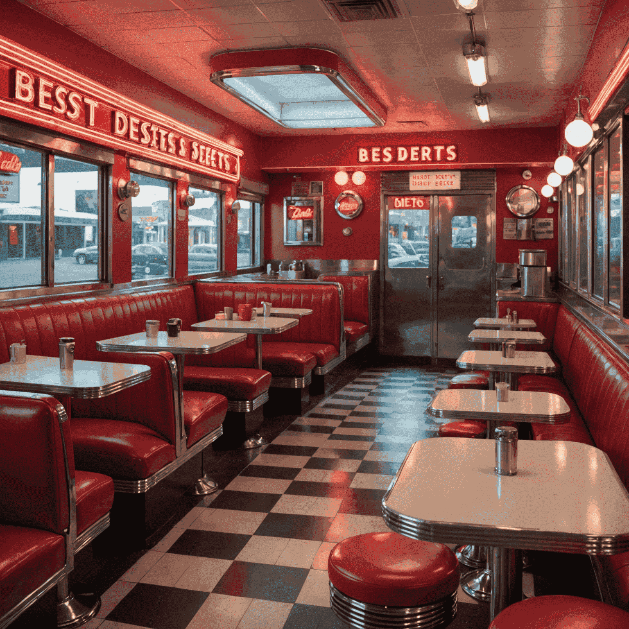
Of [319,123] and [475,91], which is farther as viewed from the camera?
[319,123]

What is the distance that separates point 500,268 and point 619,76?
5362mm

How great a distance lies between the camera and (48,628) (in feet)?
7.93

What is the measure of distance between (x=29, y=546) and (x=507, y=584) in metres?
1.60

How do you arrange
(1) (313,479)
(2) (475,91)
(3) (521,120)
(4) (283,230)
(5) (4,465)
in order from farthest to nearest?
(4) (283,230) → (3) (521,120) → (2) (475,91) → (1) (313,479) → (5) (4,465)

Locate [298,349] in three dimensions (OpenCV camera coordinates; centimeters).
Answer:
(-16, 35, 629)

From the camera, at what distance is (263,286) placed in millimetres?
6887

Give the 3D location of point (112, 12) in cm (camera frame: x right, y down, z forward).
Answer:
(-144, -216, 451)

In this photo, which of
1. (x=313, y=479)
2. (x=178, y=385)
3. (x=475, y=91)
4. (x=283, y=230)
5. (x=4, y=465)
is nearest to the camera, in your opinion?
(x=4, y=465)

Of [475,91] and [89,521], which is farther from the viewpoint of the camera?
[475,91]

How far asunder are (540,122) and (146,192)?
5009mm

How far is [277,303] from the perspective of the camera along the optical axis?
268 inches

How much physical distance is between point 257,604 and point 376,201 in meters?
7.24

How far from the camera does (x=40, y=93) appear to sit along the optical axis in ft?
14.4

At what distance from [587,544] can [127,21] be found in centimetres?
465

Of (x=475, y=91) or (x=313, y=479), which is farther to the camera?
(x=475, y=91)

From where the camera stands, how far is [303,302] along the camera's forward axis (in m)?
6.79

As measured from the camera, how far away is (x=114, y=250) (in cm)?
560

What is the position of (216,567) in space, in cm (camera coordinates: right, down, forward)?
(-47, 121, 302)

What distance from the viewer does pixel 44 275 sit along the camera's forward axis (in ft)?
15.9

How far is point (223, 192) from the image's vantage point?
7.90 metres

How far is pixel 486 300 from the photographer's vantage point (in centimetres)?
884

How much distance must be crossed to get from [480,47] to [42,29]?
3256 mm
